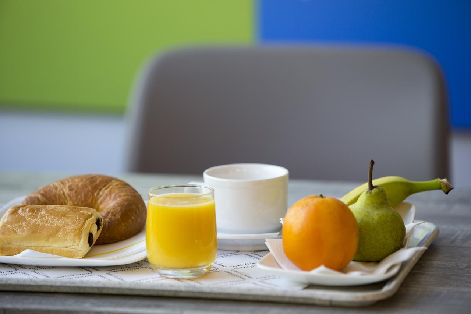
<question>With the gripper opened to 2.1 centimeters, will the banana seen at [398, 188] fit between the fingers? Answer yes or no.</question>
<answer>No</answer>
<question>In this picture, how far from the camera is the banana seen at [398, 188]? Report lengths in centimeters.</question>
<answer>104.9</answer>
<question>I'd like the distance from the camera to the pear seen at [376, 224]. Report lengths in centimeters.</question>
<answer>90.6</answer>
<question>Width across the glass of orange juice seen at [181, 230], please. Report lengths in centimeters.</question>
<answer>7.0</answer>
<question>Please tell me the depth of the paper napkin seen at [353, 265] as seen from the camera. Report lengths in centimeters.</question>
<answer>89.0</answer>
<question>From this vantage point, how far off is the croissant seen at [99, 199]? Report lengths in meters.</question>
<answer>1.052</answer>
